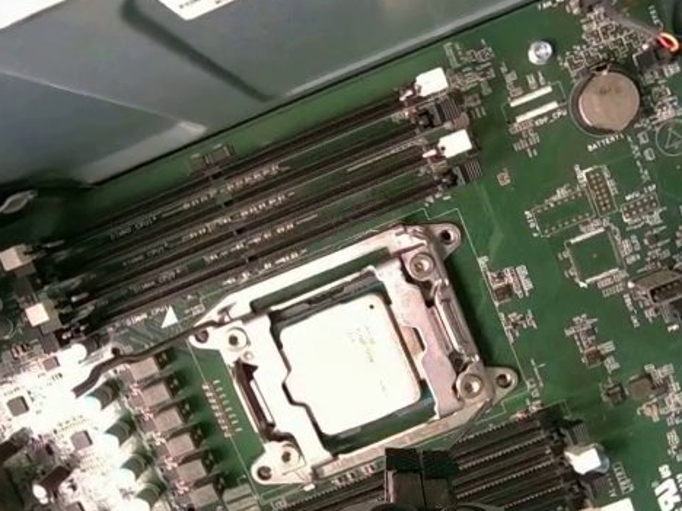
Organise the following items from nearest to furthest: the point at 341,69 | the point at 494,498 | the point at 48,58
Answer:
the point at 48,58, the point at 341,69, the point at 494,498

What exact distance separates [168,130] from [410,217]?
0.087 m

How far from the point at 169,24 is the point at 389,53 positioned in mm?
105

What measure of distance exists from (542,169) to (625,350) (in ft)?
0.235

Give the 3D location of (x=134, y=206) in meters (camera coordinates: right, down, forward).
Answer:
(-0.072, -0.017, 0.205)

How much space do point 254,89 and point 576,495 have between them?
17.2cm

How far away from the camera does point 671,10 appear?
0.197 meters

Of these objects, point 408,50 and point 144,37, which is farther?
point 408,50

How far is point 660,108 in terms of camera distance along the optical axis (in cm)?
18.8

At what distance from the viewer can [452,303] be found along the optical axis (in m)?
0.197

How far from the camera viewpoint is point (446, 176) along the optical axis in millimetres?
181

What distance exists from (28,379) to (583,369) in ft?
0.660

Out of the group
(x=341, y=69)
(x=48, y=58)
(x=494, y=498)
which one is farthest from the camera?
(x=494, y=498)

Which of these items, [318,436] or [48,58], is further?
[318,436]

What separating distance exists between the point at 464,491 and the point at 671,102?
6.08 inches

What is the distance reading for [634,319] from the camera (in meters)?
0.199

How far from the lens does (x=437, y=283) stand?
0.649 feet

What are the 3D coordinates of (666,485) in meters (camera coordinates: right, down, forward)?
(0.120, 0.085, 0.207)

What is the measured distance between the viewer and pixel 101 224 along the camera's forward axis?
8.14 inches

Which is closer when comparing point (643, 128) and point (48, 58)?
point (48, 58)

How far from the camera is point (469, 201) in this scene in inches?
7.74

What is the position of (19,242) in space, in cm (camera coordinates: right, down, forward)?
(-11.4, -0.5, 21.0)

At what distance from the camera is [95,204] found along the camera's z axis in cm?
20.6
